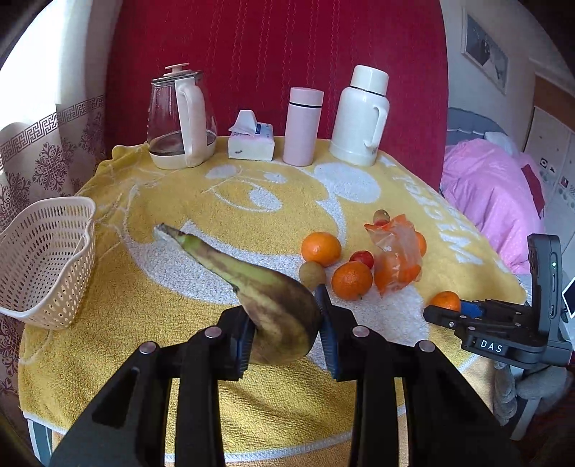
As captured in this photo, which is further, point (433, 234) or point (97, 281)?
point (433, 234)

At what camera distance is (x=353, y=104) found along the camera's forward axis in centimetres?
41.4

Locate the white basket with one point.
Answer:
(43, 266)

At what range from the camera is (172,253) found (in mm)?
228

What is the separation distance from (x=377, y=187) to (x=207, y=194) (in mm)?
313

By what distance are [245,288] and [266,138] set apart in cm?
39.3

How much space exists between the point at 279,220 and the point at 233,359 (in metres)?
0.237

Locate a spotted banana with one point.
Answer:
(276, 305)

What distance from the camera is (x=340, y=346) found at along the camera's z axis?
7.1 centimetres

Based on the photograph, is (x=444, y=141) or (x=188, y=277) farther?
(x=444, y=141)

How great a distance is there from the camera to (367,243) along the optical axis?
280mm

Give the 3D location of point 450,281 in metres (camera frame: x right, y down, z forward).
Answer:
(0.229, 0.064, 0.240)

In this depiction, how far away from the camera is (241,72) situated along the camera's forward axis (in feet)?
2.202

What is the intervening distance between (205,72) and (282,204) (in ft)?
2.369

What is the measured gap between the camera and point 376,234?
0.218m

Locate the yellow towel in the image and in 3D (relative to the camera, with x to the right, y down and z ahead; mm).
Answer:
[201,201], at (-120, -49, 300)

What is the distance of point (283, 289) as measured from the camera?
0.089 m

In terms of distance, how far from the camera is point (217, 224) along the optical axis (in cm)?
27.3

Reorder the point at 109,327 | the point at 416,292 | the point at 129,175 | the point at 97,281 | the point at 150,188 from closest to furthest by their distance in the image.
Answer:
1. the point at 109,327
2. the point at 97,281
3. the point at 416,292
4. the point at 150,188
5. the point at 129,175

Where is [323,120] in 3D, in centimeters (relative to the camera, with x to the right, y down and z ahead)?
(16.4, -49.1, 85.0)
